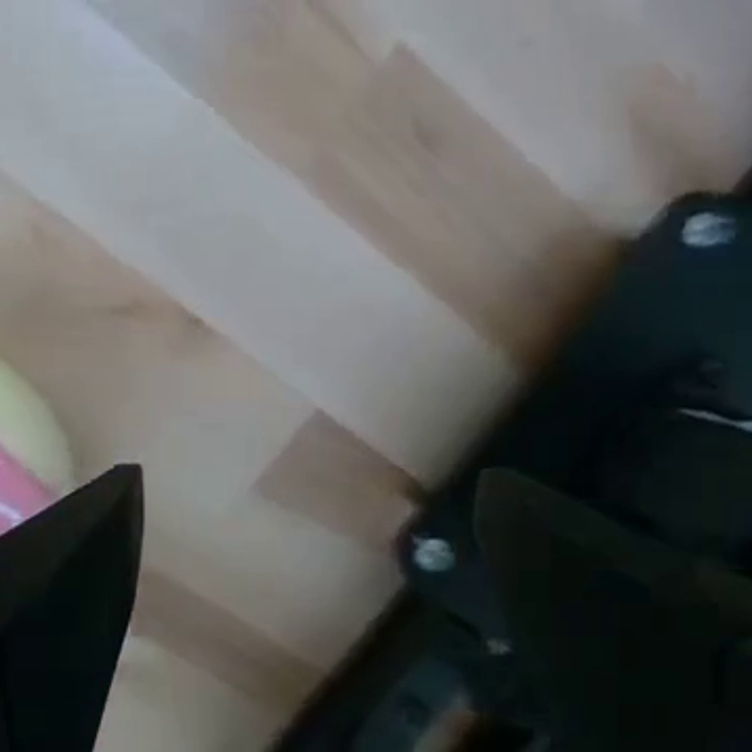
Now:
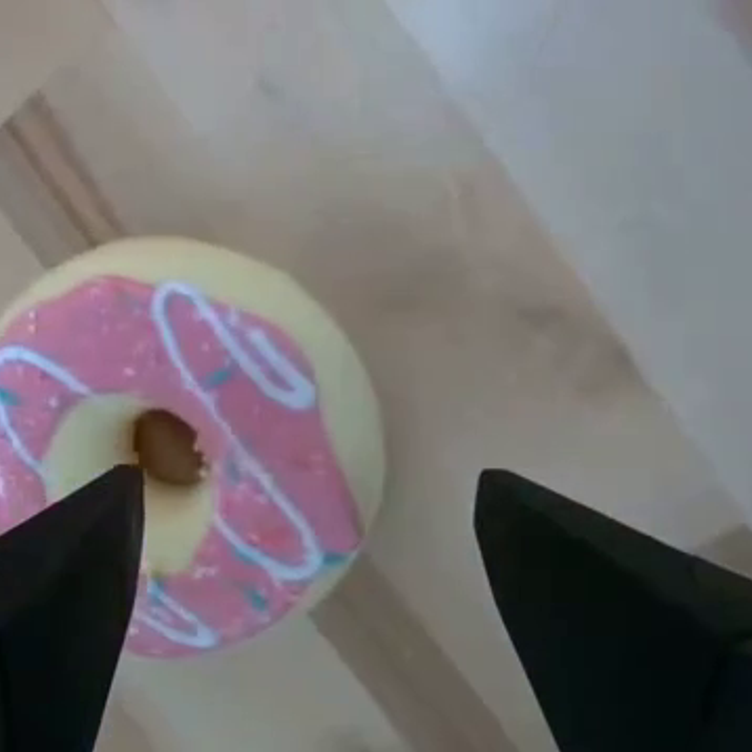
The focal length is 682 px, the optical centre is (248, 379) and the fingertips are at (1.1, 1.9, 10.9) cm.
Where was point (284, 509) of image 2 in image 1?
out of view
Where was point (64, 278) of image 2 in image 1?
out of view
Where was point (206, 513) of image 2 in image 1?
out of view
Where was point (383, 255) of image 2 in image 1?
[5, 295]
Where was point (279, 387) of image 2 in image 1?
out of view
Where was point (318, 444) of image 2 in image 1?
out of view
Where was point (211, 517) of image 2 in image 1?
out of view
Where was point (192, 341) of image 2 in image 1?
out of view
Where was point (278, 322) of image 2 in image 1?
out of view
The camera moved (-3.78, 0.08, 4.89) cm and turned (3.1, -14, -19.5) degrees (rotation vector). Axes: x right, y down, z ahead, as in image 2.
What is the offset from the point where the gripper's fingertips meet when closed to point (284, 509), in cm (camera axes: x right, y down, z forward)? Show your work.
In image 1: out of view, so can't triangulate
Depth ≈ 11.7 cm
Right of the camera = (x - centre x) * depth / focal length = (284 - 248) * 11.7 / 682 = 0.6 cm
Down from the camera = (y - centre y) * depth / focal length = (509 - 379) * 11.7 / 682 = 2.2 cm
From the fingertips = (right, down, depth) - fingertips = (0.6, 2.2, 11.7) - (1.1, 1.9, 10.9) = (-0.5, 0.3, 0.8) cm
Between the fingers? maybe
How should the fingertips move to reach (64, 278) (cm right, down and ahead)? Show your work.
In image 1: out of view, so can't triangulate
Depth ≈ 12.1 cm
Right of the camera = (x - centre x) * depth / focal length = (64 - 248) * 12.1 / 682 = -3.3 cm
Down from the camera = (y - centre y) * depth / focal length = (278 - 379) * 12.1 / 682 = -1.8 cm
From the fingertips = (right, down, depth) - fingertips = (-3.3, -1.8, 12.1) - (1.1, 1.9, 10.9) = (-4.4, -3.7, 1.2) cm
Between the fingers? no
